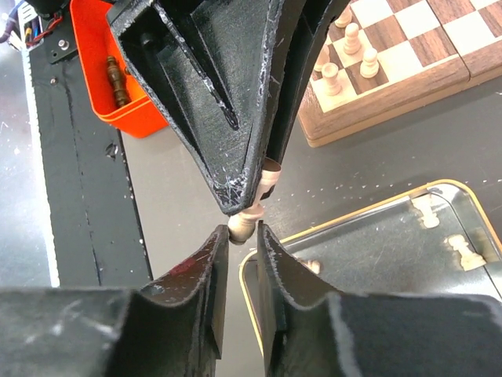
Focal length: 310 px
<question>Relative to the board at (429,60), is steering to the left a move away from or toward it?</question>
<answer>Away from.</answer>
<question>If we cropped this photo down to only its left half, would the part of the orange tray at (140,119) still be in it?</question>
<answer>Yes.</answer>
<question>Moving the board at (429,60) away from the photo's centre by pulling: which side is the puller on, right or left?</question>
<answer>Right.</answer>
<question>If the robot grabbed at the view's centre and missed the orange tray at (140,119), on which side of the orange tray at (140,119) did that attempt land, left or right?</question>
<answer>Right.</answer>
